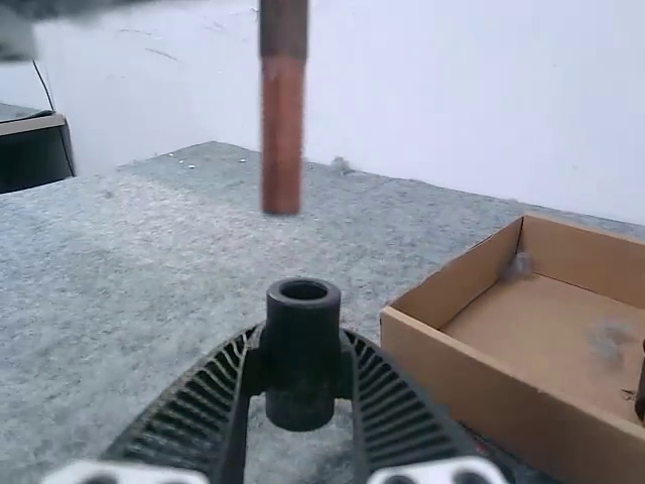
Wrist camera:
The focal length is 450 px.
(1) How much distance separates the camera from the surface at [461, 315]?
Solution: I'd estimate 27.2 cm.
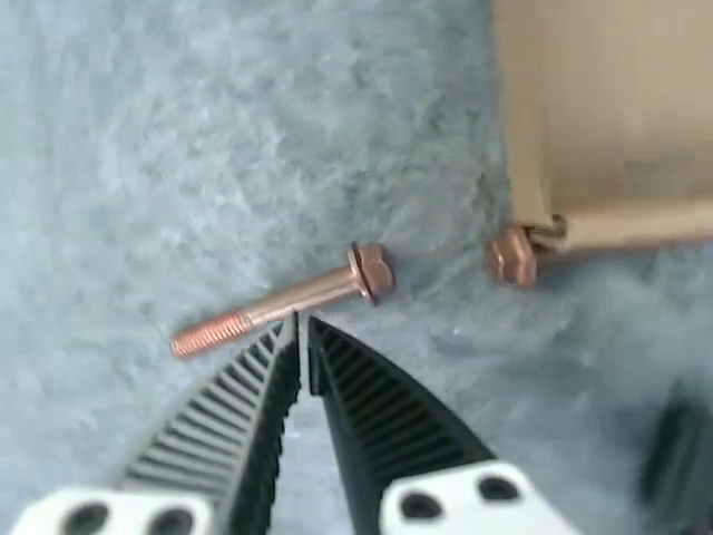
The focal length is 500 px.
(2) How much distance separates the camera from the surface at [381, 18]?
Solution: I'd estimate 15.4 cm.
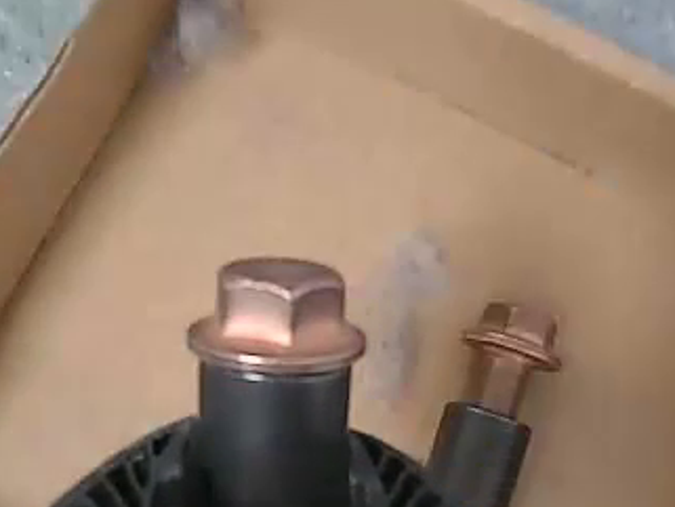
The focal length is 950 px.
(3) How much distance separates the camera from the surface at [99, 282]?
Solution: I'd estimate 20.9 cm.
